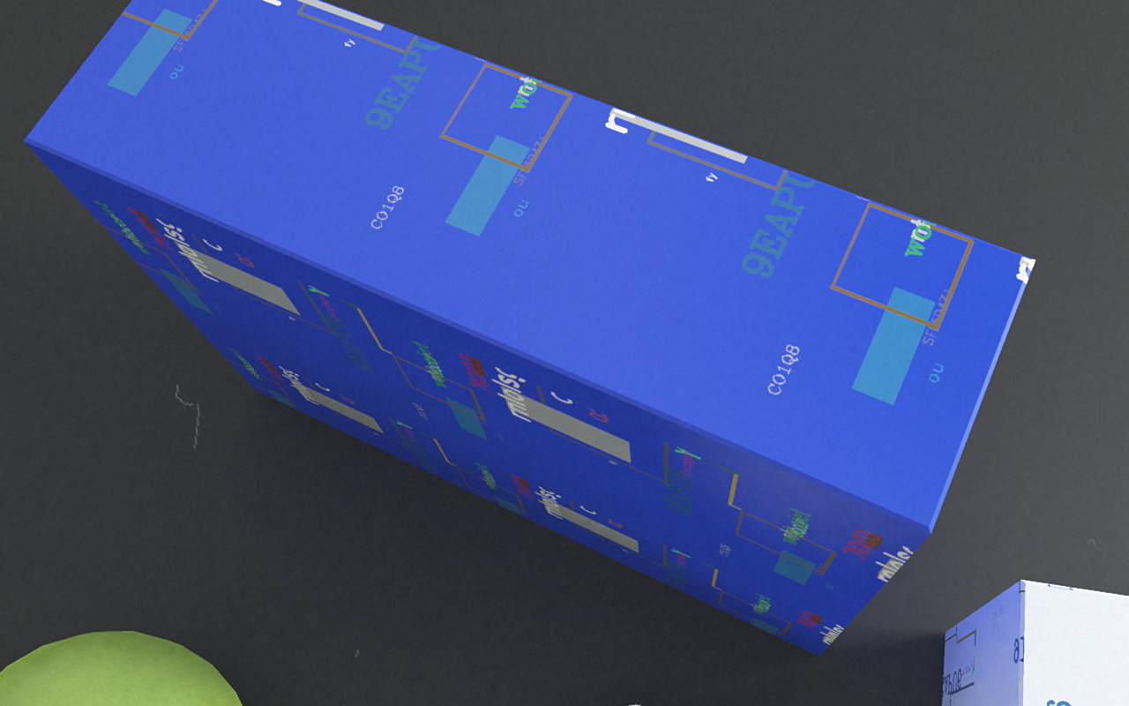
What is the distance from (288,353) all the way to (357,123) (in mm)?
91

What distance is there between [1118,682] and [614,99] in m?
0.26

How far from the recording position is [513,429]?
0.867ft

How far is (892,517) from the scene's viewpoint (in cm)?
19.5

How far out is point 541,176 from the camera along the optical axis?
0.23 m

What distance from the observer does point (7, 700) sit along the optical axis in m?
0.28

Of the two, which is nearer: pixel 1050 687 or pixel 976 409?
pixel 976 409

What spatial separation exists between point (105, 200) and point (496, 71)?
0.10m

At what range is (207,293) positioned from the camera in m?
0.29

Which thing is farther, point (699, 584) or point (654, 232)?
point (699, 584)

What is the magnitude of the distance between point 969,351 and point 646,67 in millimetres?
246

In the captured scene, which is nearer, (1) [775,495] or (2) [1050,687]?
(1) [775,495]

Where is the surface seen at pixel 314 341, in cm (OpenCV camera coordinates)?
(-6.3, -0.3, 28.0)

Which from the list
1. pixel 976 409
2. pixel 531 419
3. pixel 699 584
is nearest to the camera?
pixel 976 409

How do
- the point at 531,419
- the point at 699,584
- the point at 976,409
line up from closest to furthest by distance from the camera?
1. the point at 976,409
2. the point at 531,419
3. the point at 699,584

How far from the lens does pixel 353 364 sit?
0.927ft

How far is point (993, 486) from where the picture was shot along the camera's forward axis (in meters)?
0.35

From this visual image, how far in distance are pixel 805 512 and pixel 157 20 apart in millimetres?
179

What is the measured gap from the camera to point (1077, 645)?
0.25m

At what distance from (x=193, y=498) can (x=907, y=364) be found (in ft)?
0.83

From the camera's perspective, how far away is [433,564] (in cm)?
35.3

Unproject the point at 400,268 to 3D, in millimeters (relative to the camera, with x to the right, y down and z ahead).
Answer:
(-33, -17, 222)

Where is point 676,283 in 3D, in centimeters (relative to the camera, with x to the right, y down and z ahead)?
(2.2, -1.3, 21.6)
